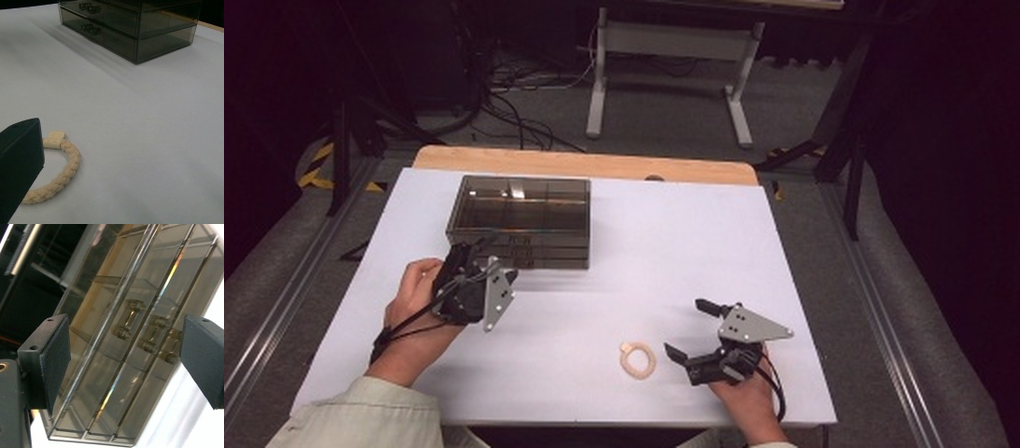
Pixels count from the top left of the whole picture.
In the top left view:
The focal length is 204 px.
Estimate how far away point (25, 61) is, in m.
0.29
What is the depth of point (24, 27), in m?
0.41
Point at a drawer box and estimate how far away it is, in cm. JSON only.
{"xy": [134, 27], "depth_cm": 26.1}
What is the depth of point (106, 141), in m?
0.17
